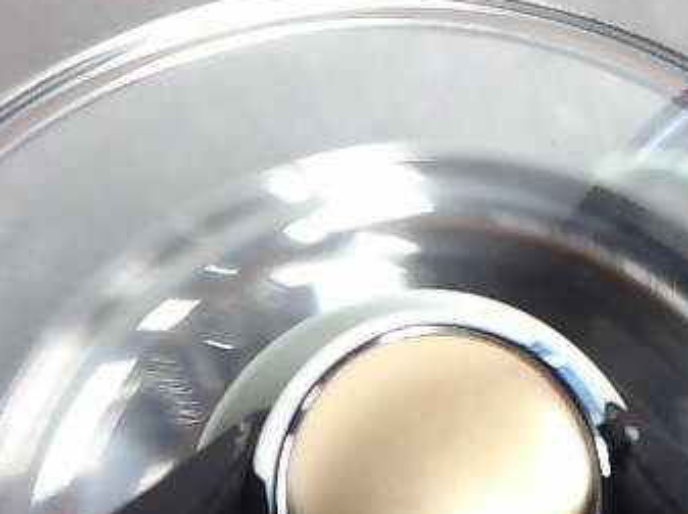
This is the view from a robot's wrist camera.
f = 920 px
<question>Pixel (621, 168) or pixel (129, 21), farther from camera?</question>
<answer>pixel (129, 21)</answer>
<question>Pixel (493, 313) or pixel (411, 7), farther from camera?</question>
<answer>pixel (411, 7)</answer>
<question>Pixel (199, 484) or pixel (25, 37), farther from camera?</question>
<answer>pixel (25, 37)</answer>
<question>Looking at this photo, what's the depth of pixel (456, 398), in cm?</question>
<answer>10.8 centimetres</answer>
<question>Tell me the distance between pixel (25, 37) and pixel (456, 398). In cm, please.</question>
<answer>48.4 centimetres</answer>
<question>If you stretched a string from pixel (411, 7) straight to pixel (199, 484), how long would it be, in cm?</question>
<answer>12.2 centimetres</answer>
